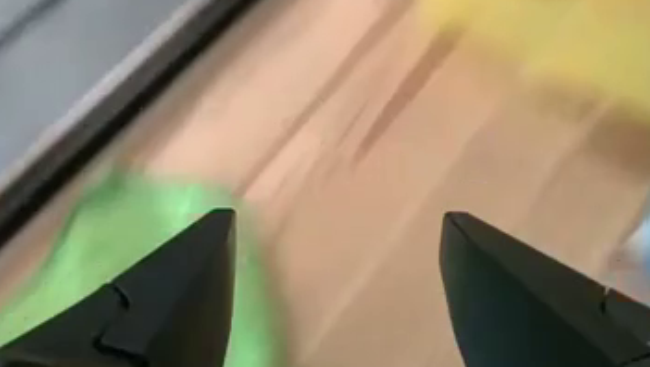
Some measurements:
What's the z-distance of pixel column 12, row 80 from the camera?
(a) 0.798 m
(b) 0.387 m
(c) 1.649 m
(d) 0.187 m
c

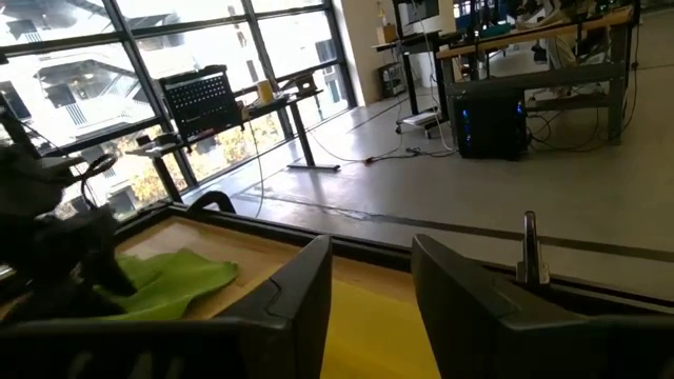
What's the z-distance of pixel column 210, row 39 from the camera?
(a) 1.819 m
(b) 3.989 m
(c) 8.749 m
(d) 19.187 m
b

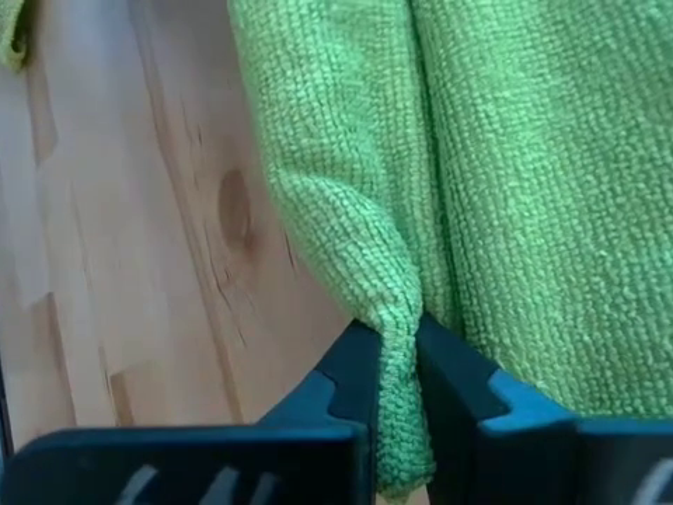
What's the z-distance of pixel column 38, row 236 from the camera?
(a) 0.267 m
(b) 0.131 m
a

